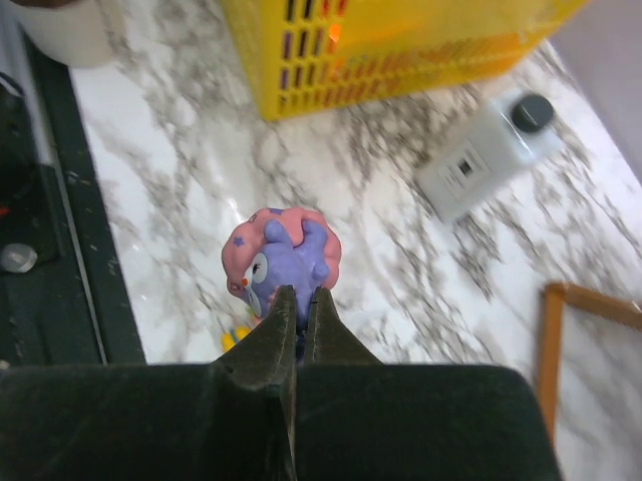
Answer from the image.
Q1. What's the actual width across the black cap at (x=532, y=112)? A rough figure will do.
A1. Around 37 millimeters, I'd say.

